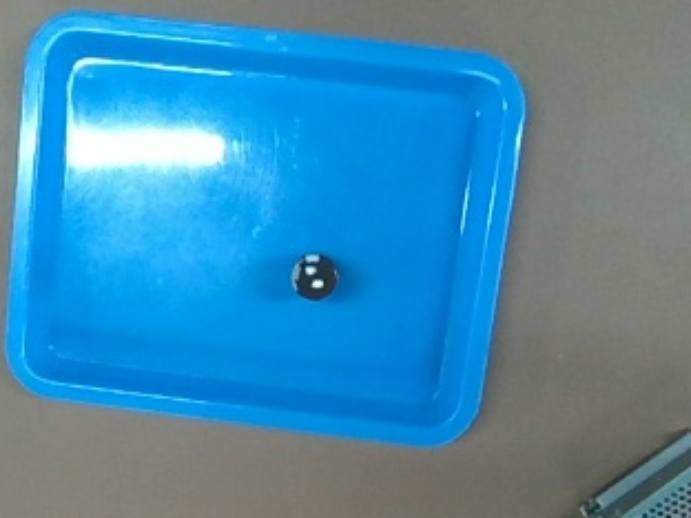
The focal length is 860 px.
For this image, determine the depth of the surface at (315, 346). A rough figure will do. ~618 mm.
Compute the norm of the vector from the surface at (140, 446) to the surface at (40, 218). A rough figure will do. ~180 mm.
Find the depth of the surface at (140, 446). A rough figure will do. ~617 mm.
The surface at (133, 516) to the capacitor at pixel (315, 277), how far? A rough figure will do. ~234 mm.
